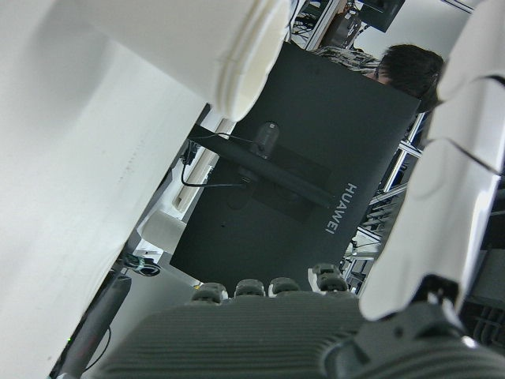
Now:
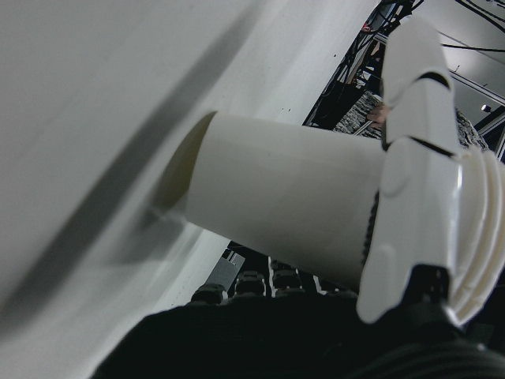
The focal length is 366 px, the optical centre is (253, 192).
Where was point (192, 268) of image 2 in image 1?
[147, 125]
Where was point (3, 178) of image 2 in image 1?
out of view
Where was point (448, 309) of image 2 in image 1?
on the gripper
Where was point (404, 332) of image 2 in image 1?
on the gripper
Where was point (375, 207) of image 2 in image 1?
on the gripper
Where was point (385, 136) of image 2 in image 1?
on the gripper
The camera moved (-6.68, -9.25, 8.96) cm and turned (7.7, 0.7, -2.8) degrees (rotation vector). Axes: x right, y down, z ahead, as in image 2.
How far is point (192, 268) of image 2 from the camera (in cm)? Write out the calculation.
In image 1: (147, 125)
Lens distortion: small
Corrected for the turn = (147, 125) rotated by (-7.7, -0.7, 2.8) degrees = (146, 170)
Disparity in y = 170 - 268 = -98 px
Pixels from centre = 170 - 192 = -22 px
Depth = (focal length * move down - pixels from centre * move ahead) / disparity = (366 * (-9.25) - (-22) * 8.96) / (-98) = (-3385.5 - (-197.12)) / (-98) = -3188.38 / (-98) = 32.5 cm
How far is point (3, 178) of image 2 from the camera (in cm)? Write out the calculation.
In image 1: out of view, so can't triangulate
Estimated depth ~ 7.2 cm
